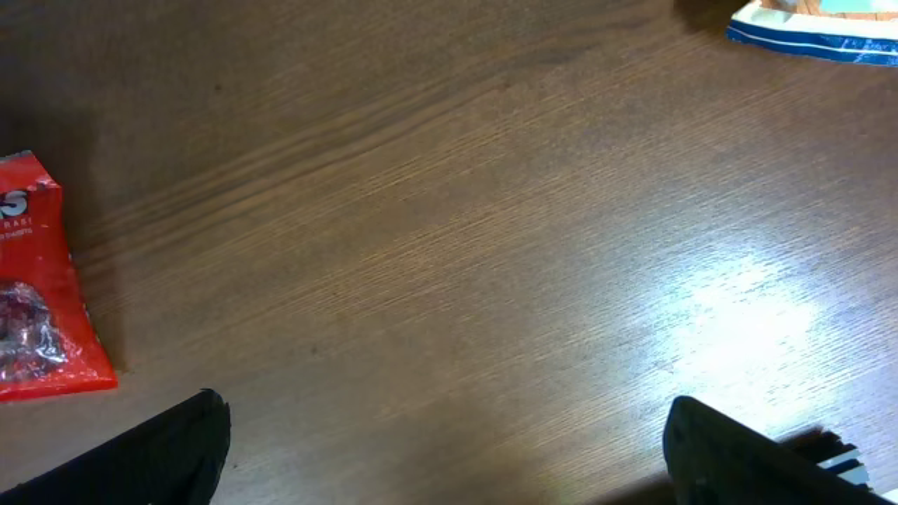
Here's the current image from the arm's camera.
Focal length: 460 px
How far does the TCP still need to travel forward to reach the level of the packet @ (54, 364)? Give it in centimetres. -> 17.5 cm
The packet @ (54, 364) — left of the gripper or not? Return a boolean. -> true
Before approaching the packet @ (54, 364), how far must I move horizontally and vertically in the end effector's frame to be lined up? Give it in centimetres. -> left 27.0 cm / down 12.8 cm
